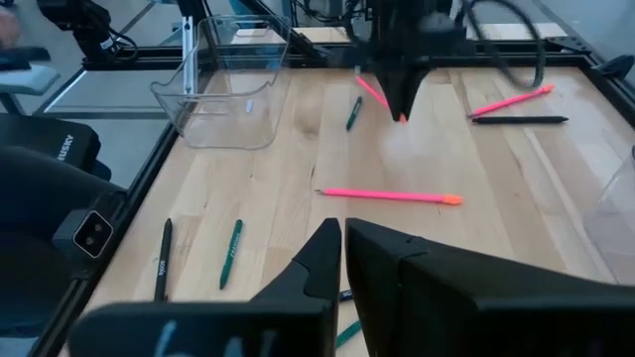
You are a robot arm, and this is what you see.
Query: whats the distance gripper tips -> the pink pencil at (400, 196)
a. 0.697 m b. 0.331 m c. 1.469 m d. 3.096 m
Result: b
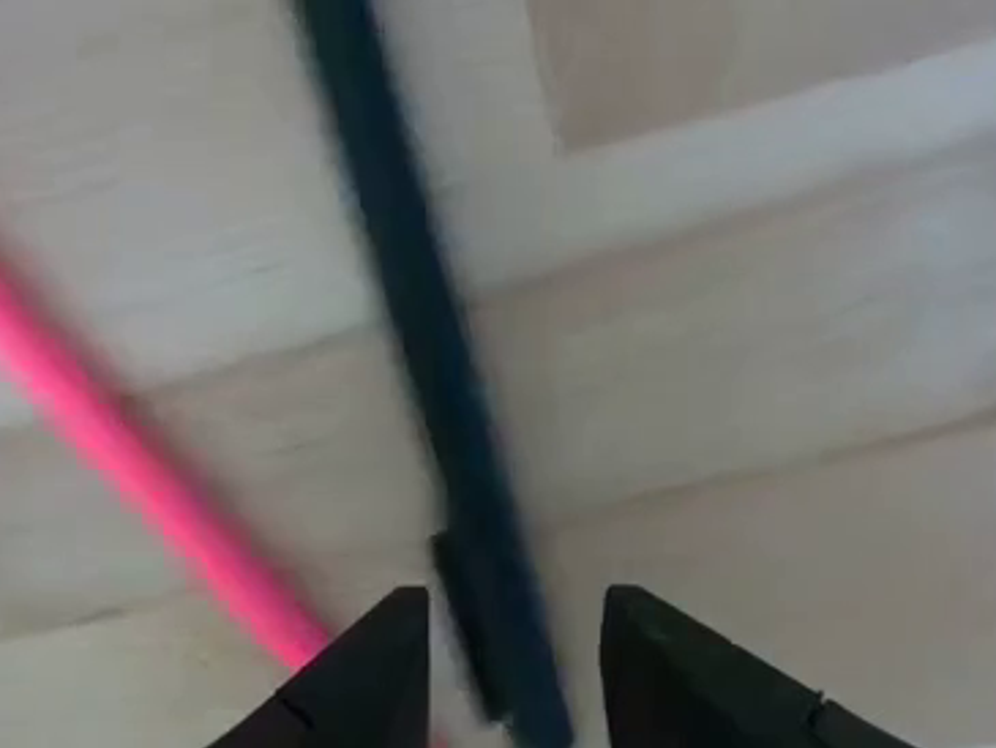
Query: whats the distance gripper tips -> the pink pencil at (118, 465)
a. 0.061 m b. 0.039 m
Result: a
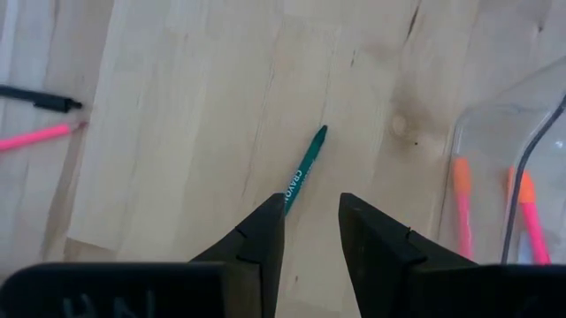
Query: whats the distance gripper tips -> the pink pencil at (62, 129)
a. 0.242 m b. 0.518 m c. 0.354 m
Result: a
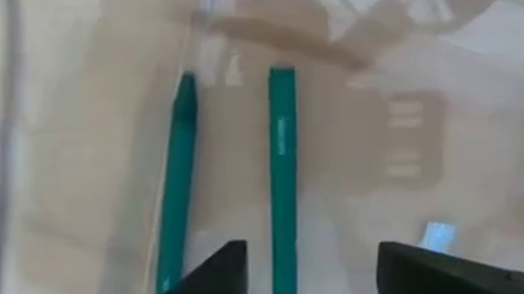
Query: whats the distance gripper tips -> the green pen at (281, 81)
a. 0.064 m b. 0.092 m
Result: a
